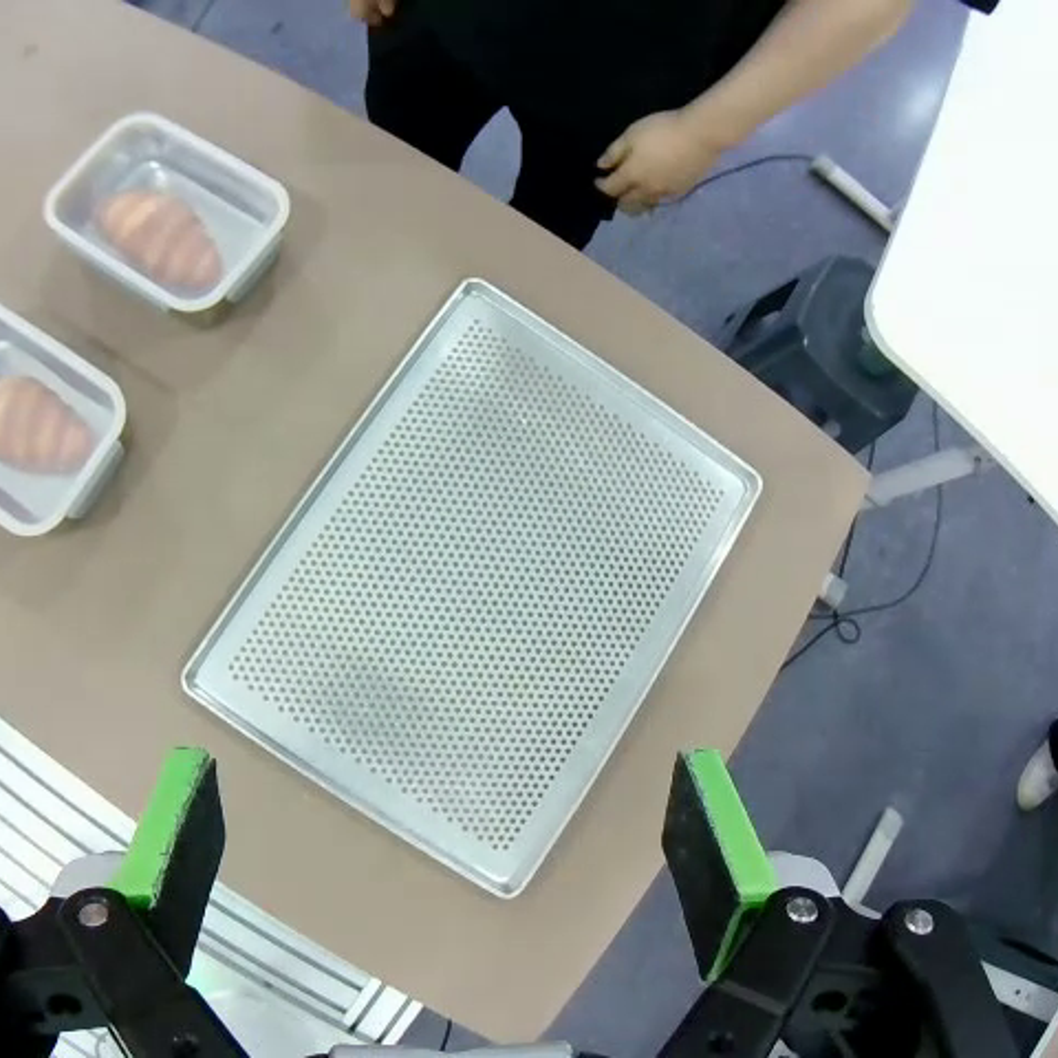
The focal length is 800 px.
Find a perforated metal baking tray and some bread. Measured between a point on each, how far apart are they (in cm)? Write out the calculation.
Perforated metal baking tray: at (446, 640), depth ≈ 60.5 cm
Bread: at (9, 417), depth ≈ 54.7 cm
Offset in the image plane ≈ 37.6 cm
Depth offset = 60.5 - 54.7 = 5.8 cm
Straight-line distance = √(offset in the image plane² + depth offset²) = √(37.6² + 5.8²) = 38.0 cm
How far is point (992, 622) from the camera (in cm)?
162.6
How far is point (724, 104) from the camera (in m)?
0.599
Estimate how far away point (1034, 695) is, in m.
1.619
